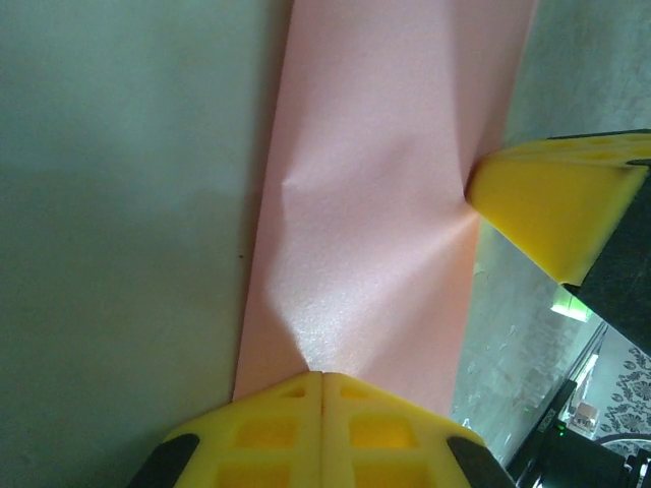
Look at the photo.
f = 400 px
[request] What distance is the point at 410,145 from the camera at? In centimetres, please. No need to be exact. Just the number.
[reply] 9
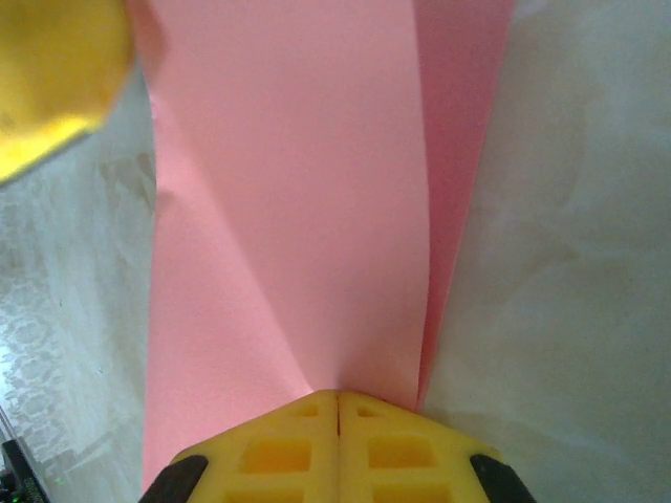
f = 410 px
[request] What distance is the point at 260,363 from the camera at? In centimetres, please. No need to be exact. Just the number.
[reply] 11
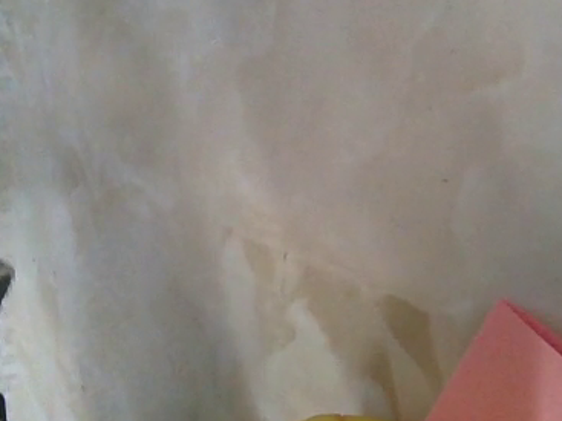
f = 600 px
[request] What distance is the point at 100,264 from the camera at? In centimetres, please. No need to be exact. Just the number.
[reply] 18
